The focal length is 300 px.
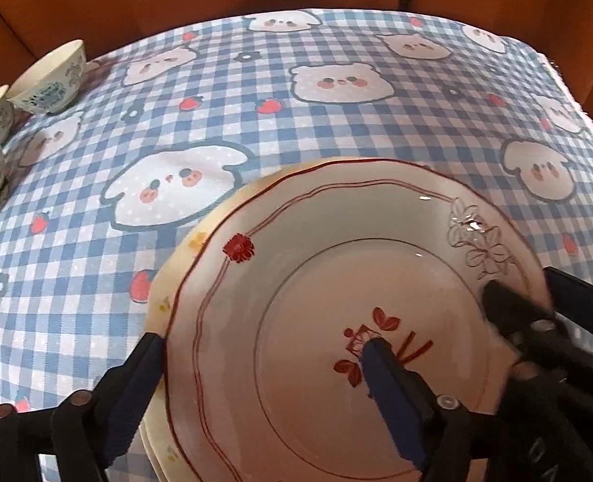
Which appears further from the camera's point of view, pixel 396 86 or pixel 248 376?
pixel 396 86

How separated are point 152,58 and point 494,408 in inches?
18.78

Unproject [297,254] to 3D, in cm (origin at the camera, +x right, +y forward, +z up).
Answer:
(0.1, 13.4, -0.6)

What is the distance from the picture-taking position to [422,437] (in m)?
0.063

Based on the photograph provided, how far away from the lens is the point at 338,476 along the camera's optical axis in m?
0.095

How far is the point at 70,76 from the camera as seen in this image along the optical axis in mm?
239

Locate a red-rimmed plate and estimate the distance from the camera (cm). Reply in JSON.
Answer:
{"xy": [322, 308], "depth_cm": 13.1}

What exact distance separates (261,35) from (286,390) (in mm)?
389

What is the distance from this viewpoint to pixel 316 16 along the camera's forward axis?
0.340 metres

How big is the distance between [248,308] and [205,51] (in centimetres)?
33.8

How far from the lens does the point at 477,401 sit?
110mm

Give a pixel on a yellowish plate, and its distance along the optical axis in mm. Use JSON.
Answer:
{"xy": [181, 268], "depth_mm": 125}

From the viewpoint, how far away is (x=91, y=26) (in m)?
0.293

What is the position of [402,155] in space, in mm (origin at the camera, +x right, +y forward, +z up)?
(81, 213, 65)

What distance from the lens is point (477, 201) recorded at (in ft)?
0.423

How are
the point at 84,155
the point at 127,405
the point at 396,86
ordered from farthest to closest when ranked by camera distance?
the point at 396,86 → the point at 84,155 → the point at 127,405

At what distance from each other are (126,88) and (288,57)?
191mm

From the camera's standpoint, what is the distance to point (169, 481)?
0.083 meters

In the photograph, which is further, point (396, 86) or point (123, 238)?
point (396, 86)
